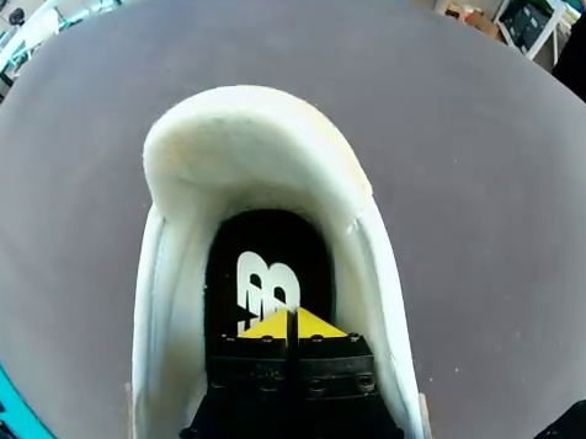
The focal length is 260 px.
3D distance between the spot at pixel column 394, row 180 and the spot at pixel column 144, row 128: 21 centimetres
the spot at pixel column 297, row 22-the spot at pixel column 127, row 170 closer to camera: the spot at pixel column 127, row 170
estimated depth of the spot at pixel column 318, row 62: 20 centimetres
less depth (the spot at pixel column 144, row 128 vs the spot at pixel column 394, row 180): the spot at pixel column 394, row 180
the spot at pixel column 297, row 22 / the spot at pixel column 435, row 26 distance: 17 centimetres
